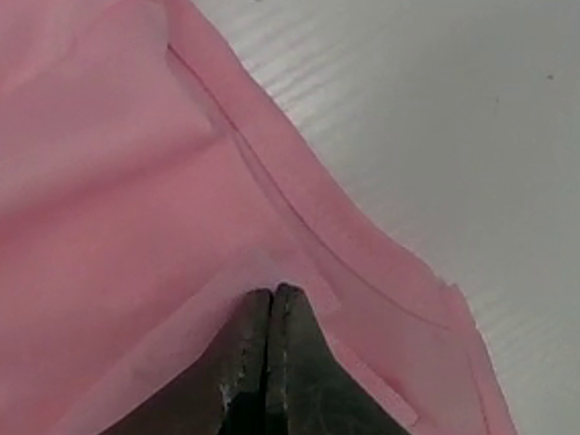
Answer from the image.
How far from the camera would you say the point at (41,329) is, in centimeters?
20.2

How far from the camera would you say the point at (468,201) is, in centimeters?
23.6

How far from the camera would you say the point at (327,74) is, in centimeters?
22.7

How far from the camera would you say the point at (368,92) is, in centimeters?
23.0

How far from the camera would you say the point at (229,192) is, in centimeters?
20.3

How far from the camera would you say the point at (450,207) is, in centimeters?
23.5

